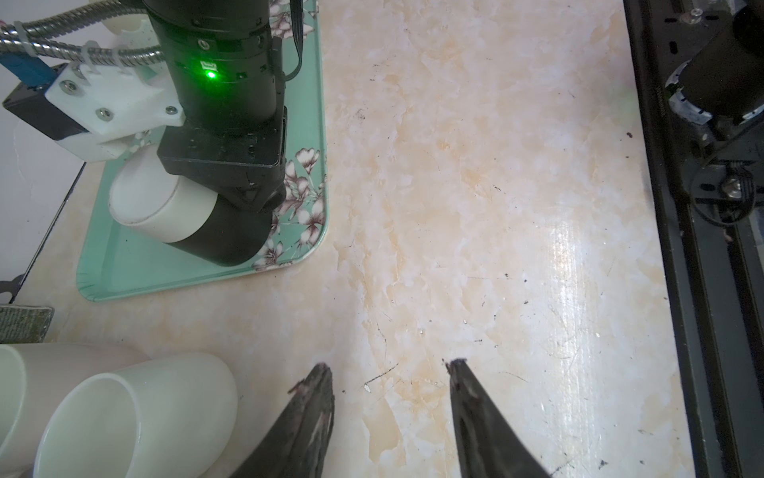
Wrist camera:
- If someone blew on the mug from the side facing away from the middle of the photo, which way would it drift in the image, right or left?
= right
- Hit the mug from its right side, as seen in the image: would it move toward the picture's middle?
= no
